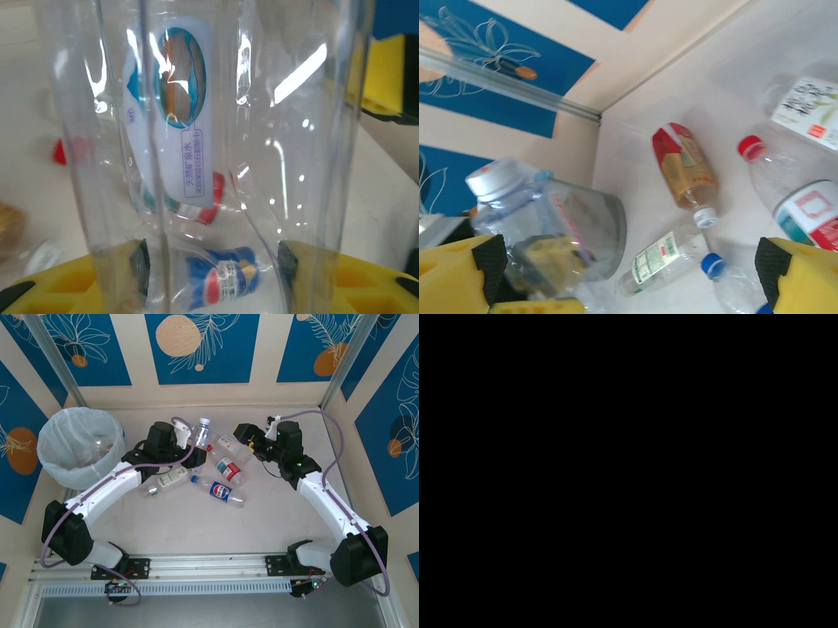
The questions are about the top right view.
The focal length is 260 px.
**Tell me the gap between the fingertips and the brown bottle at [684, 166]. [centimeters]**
30.5 cm.

